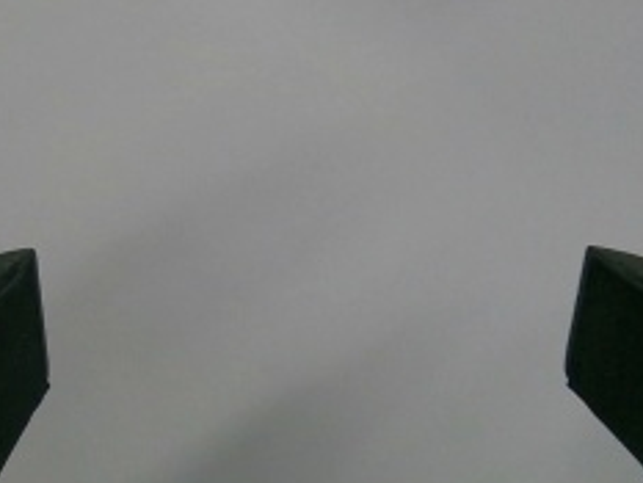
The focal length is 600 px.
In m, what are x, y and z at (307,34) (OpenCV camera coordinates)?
(-0.006, -0.079, 0.228)

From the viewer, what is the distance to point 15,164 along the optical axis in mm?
193

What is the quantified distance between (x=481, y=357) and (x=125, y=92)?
0.15m

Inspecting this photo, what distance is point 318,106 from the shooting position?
206mm

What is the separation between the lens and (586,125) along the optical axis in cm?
20.0

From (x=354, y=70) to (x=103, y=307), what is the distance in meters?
0.12

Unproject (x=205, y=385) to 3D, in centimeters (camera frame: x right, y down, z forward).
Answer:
(-3.0, 3.7, 15.0)

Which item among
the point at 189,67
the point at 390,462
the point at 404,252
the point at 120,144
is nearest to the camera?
the point at 390,462

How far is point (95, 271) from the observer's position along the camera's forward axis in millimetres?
169

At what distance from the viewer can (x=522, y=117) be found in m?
0.20

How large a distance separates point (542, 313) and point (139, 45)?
171mm

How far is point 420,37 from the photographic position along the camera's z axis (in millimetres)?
226

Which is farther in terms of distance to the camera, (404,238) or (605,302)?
(404,238)

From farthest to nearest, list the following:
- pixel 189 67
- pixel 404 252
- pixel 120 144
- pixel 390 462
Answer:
1. pixel 189 67
2. pixel 120 144
3. pixel 404 252
4. pixel 390 462

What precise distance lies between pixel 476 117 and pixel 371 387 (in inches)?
3.91

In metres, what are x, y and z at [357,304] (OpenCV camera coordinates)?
(0.009, 0.017, 0.164)

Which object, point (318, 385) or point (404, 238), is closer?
point (318, 385)

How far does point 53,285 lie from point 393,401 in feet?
0.33

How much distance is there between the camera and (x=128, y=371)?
0.498ft

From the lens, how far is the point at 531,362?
155mm

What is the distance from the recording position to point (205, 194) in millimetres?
185

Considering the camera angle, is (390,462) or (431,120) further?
(431,120)

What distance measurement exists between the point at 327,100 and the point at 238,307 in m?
0.08
